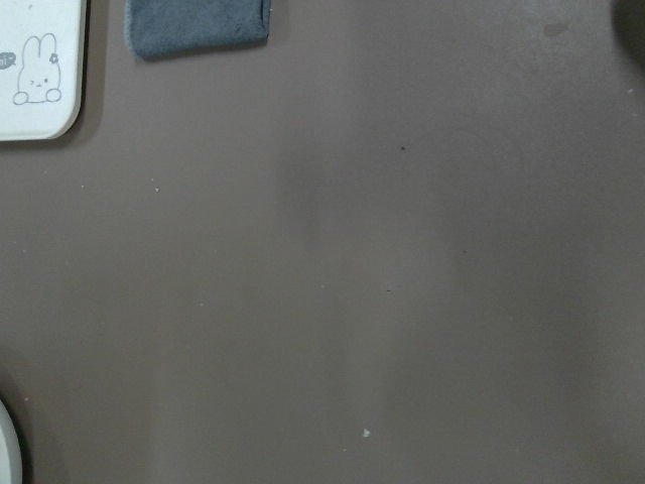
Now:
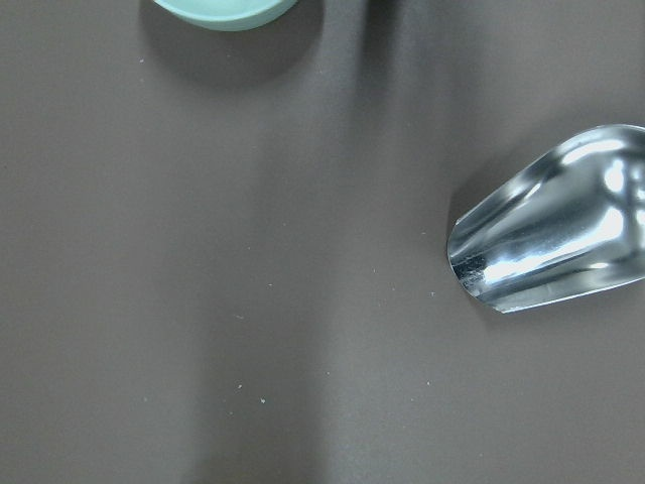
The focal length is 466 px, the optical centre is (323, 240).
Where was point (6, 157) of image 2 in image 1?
[466, 240]
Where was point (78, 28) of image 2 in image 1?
[534, 72]
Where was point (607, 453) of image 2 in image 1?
out of view
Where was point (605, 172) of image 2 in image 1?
out of view
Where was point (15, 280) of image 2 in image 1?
[502, 385]
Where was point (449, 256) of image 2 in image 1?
out of view
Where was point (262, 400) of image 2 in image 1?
out of view
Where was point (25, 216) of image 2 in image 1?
[502, 306]
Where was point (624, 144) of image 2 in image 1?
out of view
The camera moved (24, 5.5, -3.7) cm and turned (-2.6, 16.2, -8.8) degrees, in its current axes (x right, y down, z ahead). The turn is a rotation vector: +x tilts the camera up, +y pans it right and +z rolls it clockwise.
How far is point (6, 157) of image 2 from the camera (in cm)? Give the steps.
Same point in image 1: (466, 240)
Lens distortion: small
With the camera's turn undone = (466, 240) rotated by (2.6, -16.2, 8.8) degrees = (330, 230)
Shift in x = 330 - 6 = 324 px
Pixels from centre = 330 - 323 = 7 px
Depth = (focal length * move right - pixels from centre * move ahead) / shift = (466 * 24 - 7 * (-3.7)) / 324 = (11184 - (-25.9)) / 324 = 11209.9 / 324 = 34.6 cm
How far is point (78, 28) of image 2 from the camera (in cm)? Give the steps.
Same point in image 1: (534, 72)
Lens distortion: small
With the camera's turn undone = (534, 72) rotated by (2.6, -16.2, 8.8) degrees = (415, 86)
Shift in x = 415 - 78 = 337 px
Pixels from centre = 415 - 323 = 92 px
Depth = (focal length * move right - pixels from centre * move ahead) / shift = (466 * 24 - 92 * (-3.7)) / 337 = (11184 - (-340.4)) / 337 = 11524.4 / 337 = 34.2 cm
